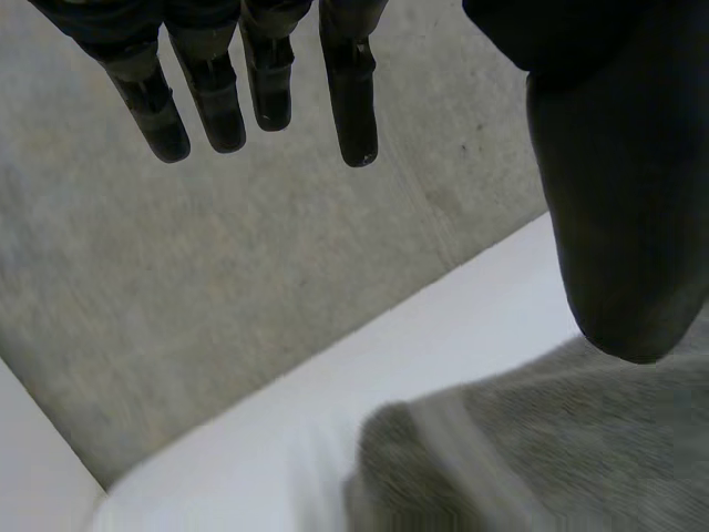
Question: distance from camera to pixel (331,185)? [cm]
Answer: About 60.5 centimeters.

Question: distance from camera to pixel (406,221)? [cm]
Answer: About 63.5 centimeters.

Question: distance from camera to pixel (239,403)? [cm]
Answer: About 59.6 centimeters.

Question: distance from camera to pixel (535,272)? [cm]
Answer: About 51.9 centimeters.

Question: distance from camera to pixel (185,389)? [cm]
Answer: About 58.5 centimeters.

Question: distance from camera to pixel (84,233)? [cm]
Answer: About 53.9 centimeters.

